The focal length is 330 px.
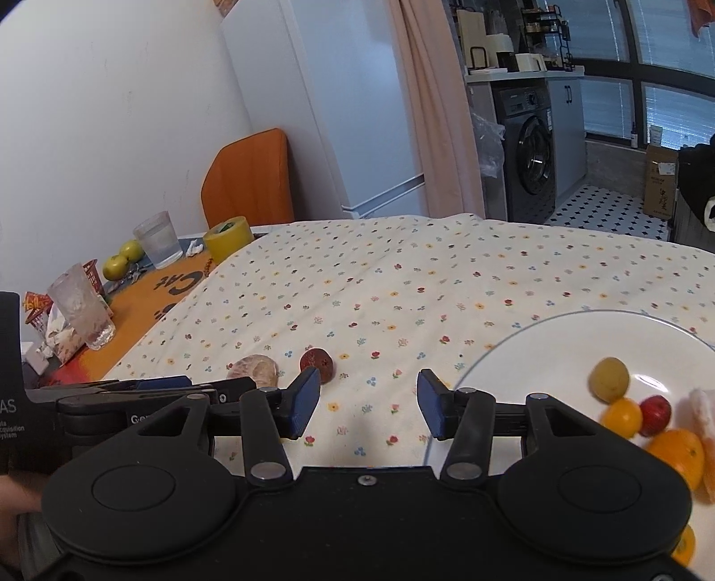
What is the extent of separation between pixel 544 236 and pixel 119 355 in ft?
1.864

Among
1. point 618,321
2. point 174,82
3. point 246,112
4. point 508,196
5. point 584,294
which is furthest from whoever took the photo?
point 508,196

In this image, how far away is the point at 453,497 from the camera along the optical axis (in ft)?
0.163

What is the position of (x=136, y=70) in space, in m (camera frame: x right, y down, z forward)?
(-0.876, -0.852, 0.809)

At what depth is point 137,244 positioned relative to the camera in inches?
26.99

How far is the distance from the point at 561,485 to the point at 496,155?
147.0 cm

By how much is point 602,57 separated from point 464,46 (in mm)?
1446

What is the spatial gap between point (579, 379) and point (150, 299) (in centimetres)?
59.7

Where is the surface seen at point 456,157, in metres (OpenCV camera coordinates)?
(0.319, -0.493, 1.094)

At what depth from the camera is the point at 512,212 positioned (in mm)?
1518

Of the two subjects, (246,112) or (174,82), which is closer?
(174,82)

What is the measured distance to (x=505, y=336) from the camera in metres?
0.242

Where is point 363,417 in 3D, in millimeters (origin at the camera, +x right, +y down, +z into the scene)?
(-3, 82, 216)

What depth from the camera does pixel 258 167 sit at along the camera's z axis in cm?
103.9

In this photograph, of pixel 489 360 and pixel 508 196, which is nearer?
pixel 489 360

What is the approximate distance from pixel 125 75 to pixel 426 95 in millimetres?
1134

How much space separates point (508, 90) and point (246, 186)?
123.4 cm

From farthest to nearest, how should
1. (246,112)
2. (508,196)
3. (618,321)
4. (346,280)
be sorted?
1. (508,196)
2. (246,112)
3. (346,280)
4. (618,321)

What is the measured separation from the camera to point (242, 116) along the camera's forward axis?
114.9 cm

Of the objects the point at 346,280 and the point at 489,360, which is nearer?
the point at 489,360

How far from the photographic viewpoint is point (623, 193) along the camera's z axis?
1.875 meters

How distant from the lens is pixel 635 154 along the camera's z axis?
1632 millimetres

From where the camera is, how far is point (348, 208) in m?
0.985
